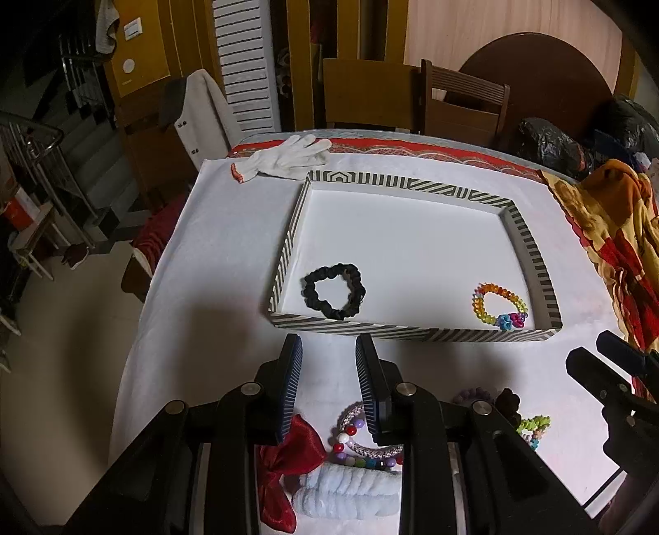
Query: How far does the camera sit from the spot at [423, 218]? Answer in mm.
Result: 336
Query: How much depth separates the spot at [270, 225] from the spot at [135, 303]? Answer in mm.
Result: 811
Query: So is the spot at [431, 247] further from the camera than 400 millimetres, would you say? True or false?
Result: False
